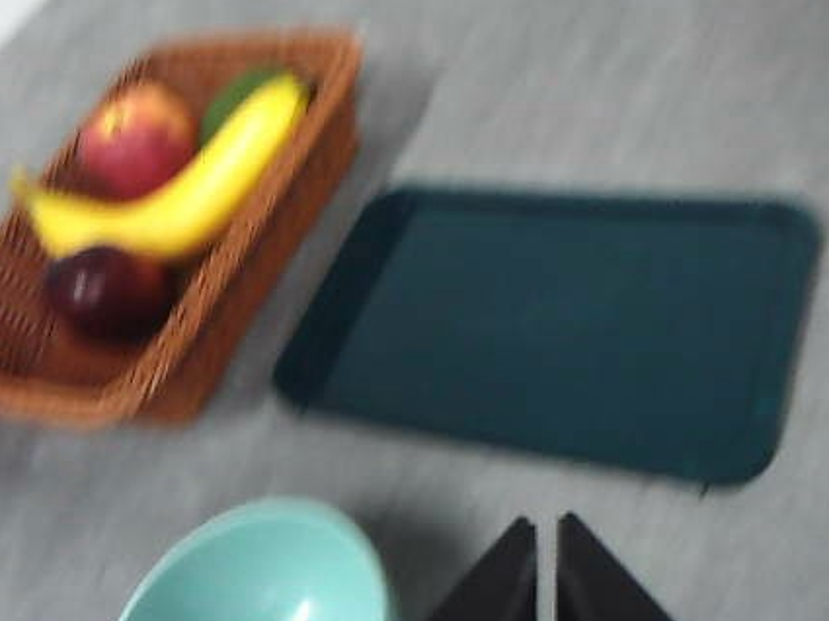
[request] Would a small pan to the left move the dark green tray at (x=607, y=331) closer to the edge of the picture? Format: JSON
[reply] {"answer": "yes"}
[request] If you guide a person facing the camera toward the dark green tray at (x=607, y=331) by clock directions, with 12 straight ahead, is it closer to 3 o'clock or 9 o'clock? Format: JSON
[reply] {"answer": "9 o'clock"}
